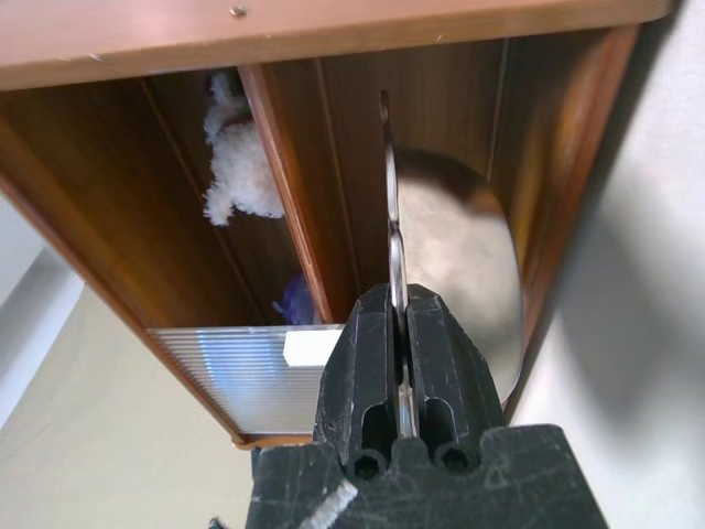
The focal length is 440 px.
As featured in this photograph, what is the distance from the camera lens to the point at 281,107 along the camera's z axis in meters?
0.252

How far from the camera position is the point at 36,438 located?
3.235ft

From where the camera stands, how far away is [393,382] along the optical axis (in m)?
0.077

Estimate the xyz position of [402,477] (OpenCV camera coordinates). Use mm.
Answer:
(8, 30, 60)

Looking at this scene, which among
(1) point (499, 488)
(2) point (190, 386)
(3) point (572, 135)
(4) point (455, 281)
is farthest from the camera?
(2) point (190, 386)

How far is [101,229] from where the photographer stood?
399 millimetres

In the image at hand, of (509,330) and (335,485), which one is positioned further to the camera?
(509,330)

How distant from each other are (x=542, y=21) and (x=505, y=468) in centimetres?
17.2

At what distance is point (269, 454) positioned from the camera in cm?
6.4

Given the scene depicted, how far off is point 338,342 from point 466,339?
26 mm

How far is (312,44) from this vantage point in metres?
0.180

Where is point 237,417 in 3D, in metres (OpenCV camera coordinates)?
(-0.165, 0.229, 0.647)

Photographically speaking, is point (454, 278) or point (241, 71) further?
point (241, 71)

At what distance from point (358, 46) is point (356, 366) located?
14.7 centimetres

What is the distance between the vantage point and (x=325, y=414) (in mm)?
74

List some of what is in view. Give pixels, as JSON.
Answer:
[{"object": "door", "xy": [231, 380]}]

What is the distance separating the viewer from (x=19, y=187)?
316mm

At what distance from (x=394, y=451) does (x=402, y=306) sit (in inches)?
1.50
